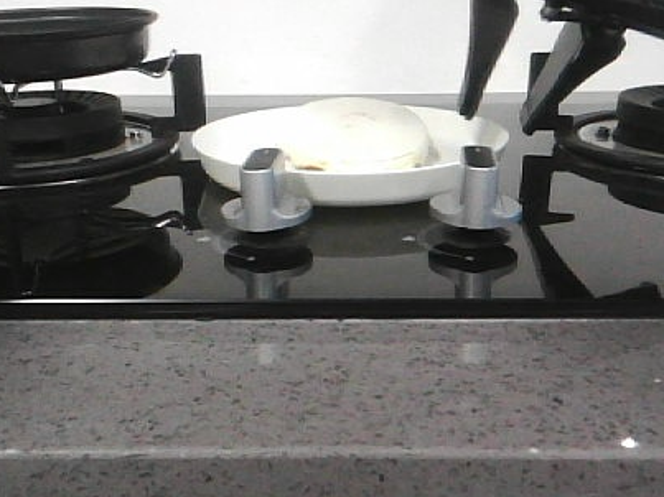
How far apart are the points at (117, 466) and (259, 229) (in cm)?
14.4
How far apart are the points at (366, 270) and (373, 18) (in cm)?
25.1
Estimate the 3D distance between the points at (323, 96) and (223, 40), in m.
0.108
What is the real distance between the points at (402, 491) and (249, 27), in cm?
63.0
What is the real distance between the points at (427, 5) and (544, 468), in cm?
61.8
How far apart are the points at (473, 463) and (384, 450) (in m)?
0.026
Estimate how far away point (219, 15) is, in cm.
76.3
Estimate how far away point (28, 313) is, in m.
0.313
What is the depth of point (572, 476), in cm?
23.2
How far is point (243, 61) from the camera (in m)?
0.776
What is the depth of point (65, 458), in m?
0.233
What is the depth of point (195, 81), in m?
0.527
